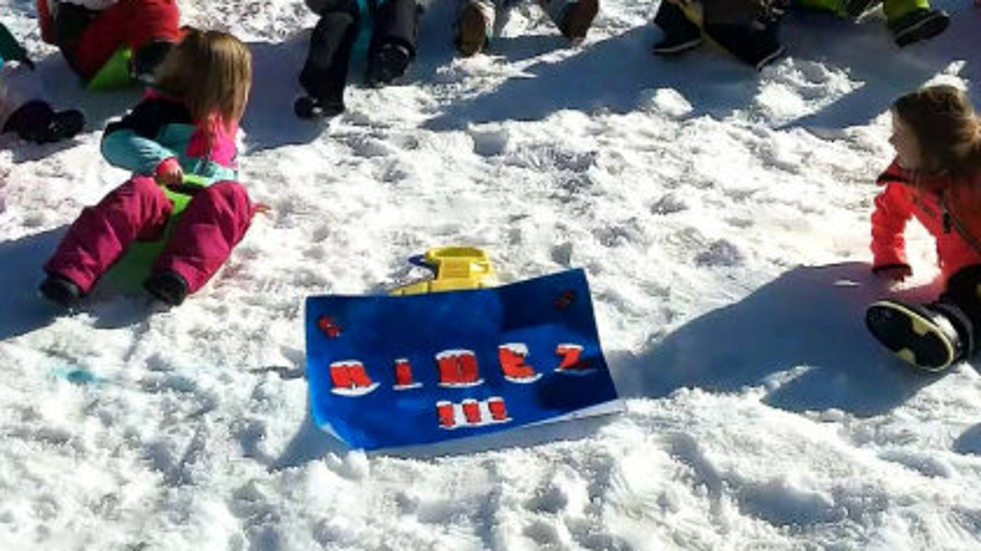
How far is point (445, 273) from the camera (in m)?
5.145
